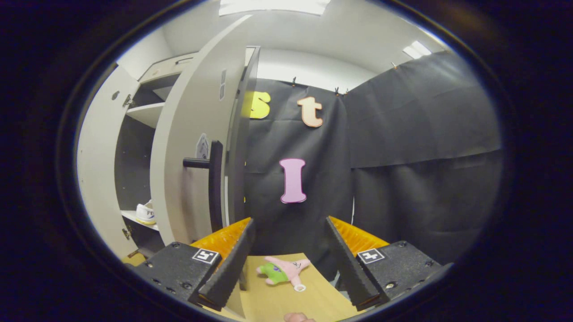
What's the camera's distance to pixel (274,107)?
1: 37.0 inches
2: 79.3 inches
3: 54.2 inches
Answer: 1
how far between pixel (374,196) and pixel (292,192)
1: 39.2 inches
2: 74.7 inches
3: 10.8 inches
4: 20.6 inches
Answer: 4
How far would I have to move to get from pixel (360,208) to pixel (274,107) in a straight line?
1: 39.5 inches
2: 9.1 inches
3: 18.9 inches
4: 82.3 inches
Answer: 1
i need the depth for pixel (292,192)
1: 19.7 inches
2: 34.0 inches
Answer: 2
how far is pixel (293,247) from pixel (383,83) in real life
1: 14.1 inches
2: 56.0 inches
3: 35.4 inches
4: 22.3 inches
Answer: 2
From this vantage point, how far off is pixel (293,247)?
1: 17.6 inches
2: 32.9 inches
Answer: 2
